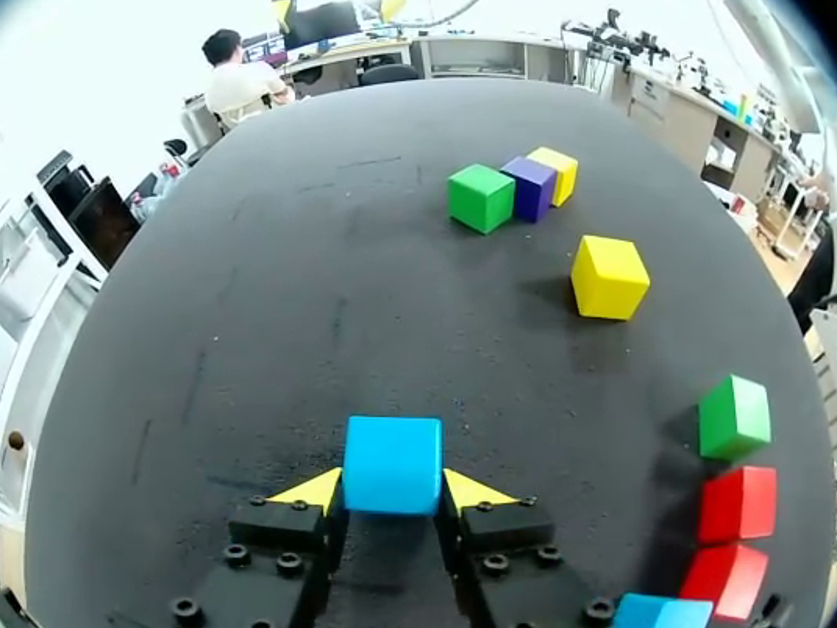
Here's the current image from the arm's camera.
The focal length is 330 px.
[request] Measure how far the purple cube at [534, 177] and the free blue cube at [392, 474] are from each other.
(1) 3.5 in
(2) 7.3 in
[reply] 2
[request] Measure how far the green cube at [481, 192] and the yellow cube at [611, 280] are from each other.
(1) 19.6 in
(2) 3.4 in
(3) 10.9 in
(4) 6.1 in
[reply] 2
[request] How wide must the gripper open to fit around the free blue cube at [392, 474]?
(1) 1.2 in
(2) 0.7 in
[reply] 1
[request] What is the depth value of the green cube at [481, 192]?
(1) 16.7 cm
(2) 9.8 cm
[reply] 1
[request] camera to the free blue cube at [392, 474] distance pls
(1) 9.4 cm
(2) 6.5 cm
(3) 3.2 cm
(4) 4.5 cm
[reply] 1
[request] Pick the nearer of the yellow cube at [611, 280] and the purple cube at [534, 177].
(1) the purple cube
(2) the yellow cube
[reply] 2
